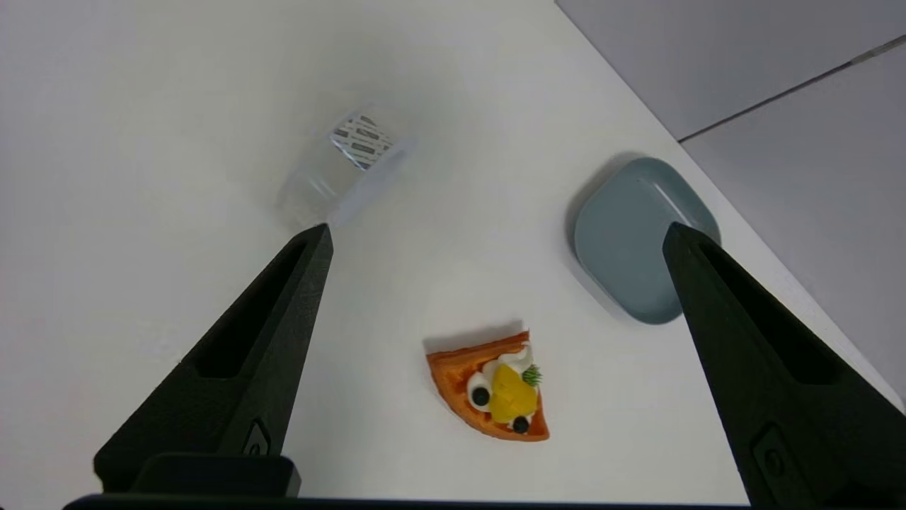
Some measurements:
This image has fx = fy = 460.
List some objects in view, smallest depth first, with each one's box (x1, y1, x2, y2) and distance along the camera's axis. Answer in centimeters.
- clear plastic box: [277, 101, 414, 228]; 27.2 cm
- gray plastic tray: [573, 158, 720, 324]; 42.6 cm

